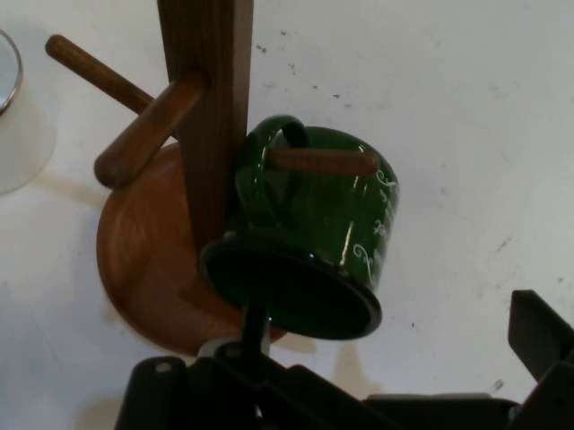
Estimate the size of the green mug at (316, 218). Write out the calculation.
Physical size ~ 11.0 cm
Endpoints: (276, 325), (348, 135)
Size in pixels = sqrt((348 - 276)**2 + (325 - 135)**2) = 203 px
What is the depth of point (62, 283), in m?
0.351
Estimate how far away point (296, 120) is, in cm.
24.9
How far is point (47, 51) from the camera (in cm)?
20.8
